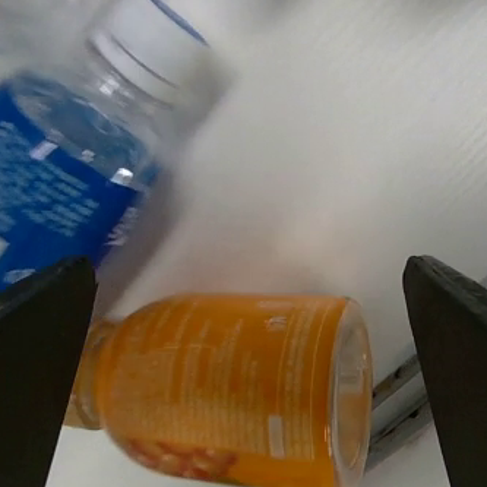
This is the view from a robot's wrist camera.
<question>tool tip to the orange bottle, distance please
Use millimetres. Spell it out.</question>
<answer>forty millimetres</answer>
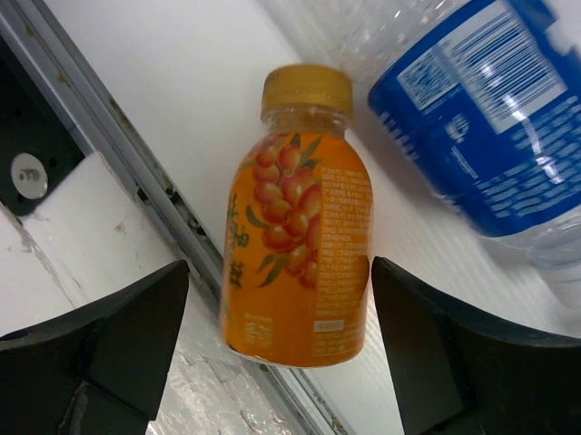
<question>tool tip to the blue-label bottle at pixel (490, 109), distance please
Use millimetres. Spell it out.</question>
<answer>ninety-three millimetres</answer>
